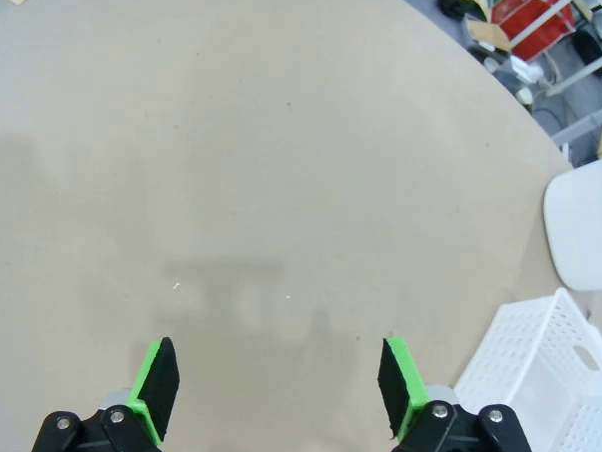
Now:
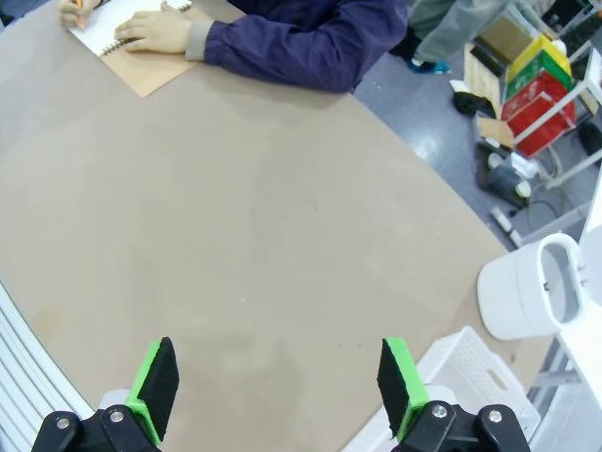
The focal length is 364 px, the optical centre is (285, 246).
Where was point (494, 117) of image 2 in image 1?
[485, 20]
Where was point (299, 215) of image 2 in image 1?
[259, 119]
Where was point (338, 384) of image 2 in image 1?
[360, 404]
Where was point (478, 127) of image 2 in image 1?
[469, 30]
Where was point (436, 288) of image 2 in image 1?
[494, 222]
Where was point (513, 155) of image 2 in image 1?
[513, 58]
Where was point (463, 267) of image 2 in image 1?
[524, 187]
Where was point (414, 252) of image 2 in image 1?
[457, 166]
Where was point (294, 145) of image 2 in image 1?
[241, 14]
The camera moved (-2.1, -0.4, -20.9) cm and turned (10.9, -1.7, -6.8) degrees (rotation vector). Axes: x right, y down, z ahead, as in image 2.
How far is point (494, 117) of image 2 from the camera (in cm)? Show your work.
Match in image 1: (485, 20)
Lens distortion: too large to triangulate
Depth by eye ≈ 177.9 cm
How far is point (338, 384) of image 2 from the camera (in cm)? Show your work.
Match in image 1: (360, 404)
Lens distortion: too large to triangulate
Depth by eye ≈ 43.1 cm
